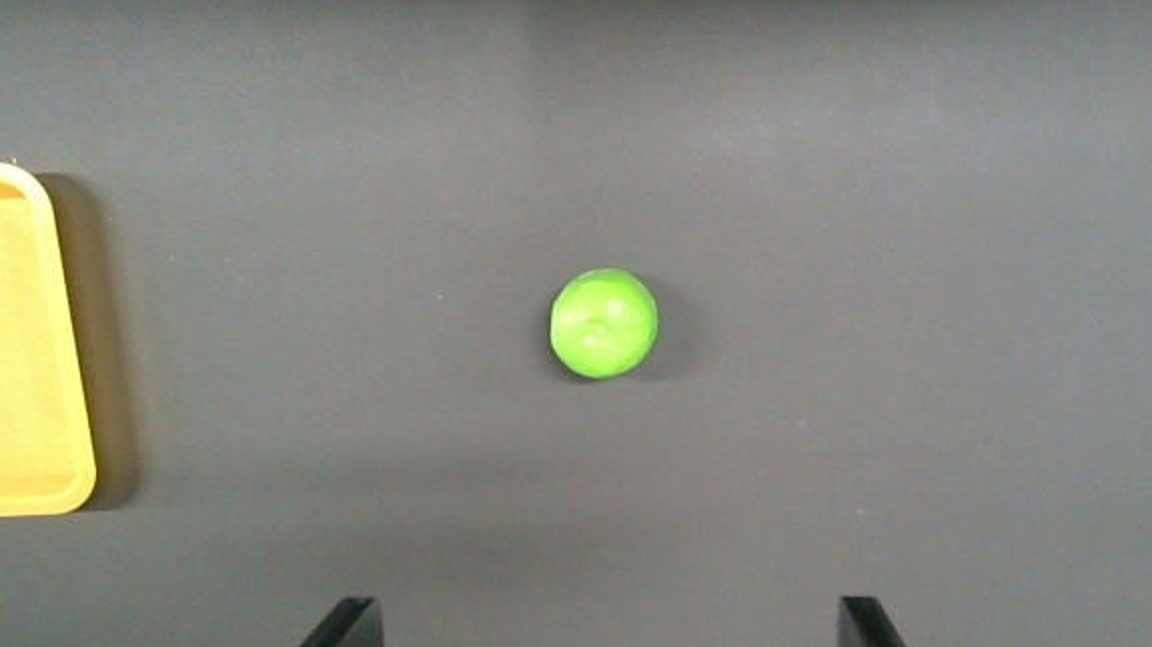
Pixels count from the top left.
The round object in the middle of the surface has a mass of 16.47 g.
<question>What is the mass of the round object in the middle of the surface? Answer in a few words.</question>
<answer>16.47 g</answer>
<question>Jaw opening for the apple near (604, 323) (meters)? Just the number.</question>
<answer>0.075</answer>
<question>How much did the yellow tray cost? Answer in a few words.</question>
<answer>Can't tell from the photo.</answer>
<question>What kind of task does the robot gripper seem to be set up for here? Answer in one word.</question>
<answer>Grasping</answer>
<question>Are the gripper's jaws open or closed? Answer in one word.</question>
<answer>Open</answer>
